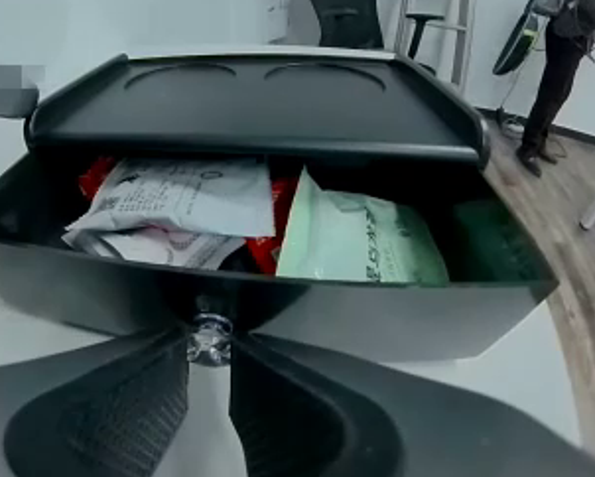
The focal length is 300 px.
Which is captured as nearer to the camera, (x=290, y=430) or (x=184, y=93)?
(x=290, y=430)

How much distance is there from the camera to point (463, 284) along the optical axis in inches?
4.74

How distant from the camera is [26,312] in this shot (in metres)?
0.12

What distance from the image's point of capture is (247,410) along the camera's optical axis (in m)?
0.10

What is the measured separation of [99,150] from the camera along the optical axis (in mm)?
123

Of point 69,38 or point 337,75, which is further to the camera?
point 69,38

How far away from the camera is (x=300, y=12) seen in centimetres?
171.0

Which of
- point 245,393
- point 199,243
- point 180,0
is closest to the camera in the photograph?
point 245,393

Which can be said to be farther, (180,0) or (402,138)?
(180,0)

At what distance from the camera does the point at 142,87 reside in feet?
0.53

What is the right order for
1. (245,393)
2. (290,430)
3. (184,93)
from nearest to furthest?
(290,430) → (245,393) → (184,93)

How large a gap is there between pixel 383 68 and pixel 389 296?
0.633ft

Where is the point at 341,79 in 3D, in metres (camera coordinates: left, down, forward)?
(-0.035, -0.108, 0.192)

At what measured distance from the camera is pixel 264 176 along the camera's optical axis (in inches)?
5.50

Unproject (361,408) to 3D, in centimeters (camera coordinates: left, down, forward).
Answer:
(-1.6, 3.9, 6.8)

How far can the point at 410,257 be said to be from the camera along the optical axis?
0.15 m

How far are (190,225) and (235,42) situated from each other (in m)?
1.59

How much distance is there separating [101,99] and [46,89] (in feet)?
1.27

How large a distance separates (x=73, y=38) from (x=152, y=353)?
0.61m

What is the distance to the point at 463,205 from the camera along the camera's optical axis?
15.0cm

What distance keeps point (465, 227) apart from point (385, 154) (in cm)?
5.8

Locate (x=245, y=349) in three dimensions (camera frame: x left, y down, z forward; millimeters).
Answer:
(17, 39, 102)

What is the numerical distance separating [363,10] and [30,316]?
2169mm
